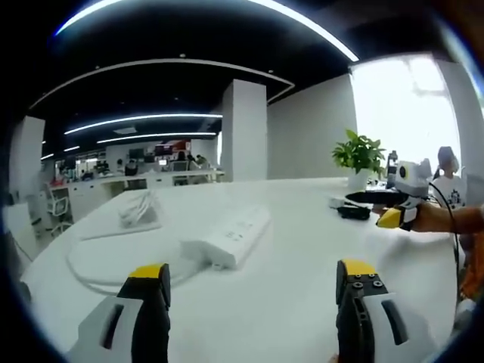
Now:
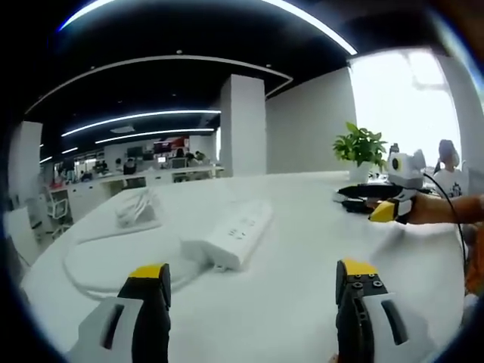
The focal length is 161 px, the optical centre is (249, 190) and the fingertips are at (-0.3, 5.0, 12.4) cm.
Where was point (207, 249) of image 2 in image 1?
[206, 250]
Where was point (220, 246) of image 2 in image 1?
[218, 246]
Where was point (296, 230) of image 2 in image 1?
[292, 234]
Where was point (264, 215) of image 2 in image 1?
[261, 219]
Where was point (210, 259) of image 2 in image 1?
[208, 259]
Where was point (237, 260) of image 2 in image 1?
[234, 260]
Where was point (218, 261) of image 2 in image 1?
[216, 260]
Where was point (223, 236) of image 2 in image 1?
[221, 237]
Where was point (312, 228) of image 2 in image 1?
[308, 232]
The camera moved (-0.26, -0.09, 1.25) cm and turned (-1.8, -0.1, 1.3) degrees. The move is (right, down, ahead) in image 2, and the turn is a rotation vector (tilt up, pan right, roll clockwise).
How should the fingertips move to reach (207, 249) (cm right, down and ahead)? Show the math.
Same point in image 1: (206, 250)
Lens distortion: small
Corrected for the turn = (206, 250) rotated by (1.8, 0.1, -1.3) degrees = (208, 245)
Disparity in y = 245 − 249 = -4 px, too small to triangulate
Depth by eye ≈ 18.3 cm
Right of the camera ≈ -5.1 cm
Down from the camera ≈ 7.2 cm
Offset = (right, down, depth) − fingertips = (-5.1, 7.2, 18.3) − (-0.3, 5.0, 12.4) = (-4.8, 2.2, 5.9) cm
Between the fingers? no
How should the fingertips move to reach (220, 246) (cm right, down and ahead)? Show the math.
Same point in image 1: (218, 246)
Lens distortion: small
Corrected for the turn = (218, 246) rotated by (1.8, 0.1, -1.3) degrees = (220, 241)
Disparity in y = 241 − 246 = -5 px, too small to triangulate
Depth by eye ≈ 18.1 cm
Right of the camera ≈ -3.5 cm
Down from the camera ≈ 6.6 cm
Offset = (right, down, depth) − fingertips = (-3.5, 6.6, 18.1) − (-0.3, 5.0, 12.4) = (-3.2, 1.6, 5.7) cm
Between the fingers? no
